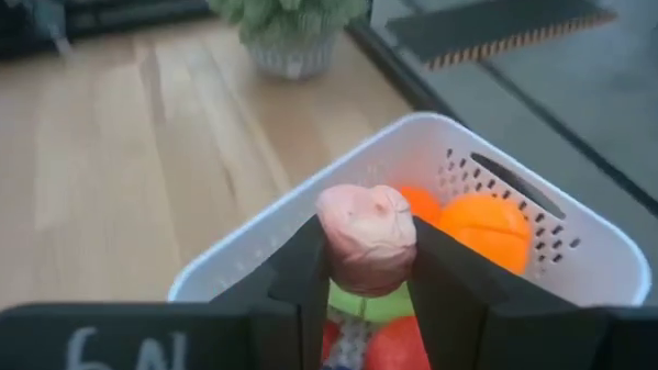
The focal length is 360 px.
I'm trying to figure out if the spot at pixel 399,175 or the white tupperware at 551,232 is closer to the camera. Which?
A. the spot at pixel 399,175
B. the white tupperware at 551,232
B.
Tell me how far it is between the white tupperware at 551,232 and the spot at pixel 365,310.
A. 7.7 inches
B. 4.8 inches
B.
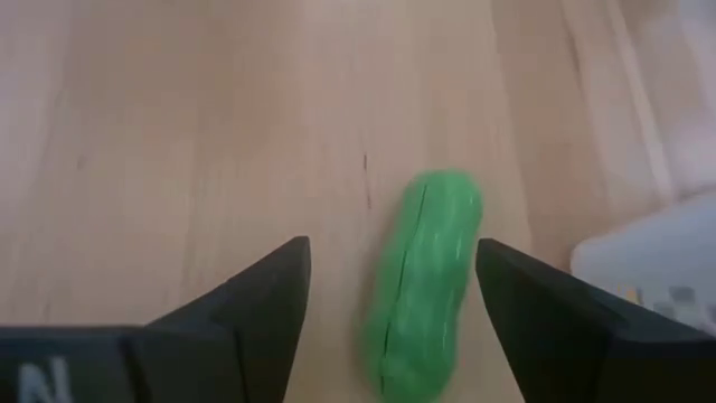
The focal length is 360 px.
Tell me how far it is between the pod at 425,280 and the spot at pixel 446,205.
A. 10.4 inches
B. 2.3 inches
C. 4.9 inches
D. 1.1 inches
D.
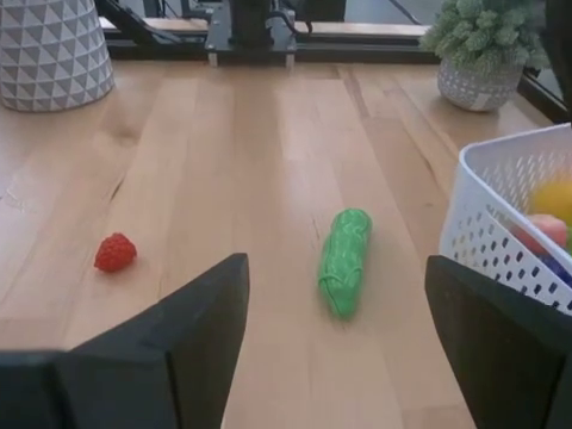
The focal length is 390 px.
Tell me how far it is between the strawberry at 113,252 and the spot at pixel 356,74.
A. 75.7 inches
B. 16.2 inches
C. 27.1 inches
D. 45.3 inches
B.
